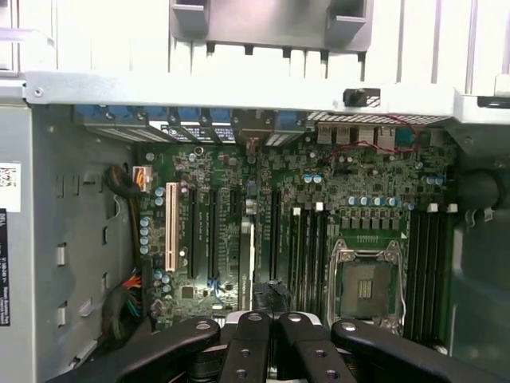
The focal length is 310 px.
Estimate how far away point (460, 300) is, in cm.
31.5
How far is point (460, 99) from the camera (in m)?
0.17
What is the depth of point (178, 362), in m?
0.09
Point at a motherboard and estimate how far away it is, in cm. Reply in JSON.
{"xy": [308, 217], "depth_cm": 31.4}
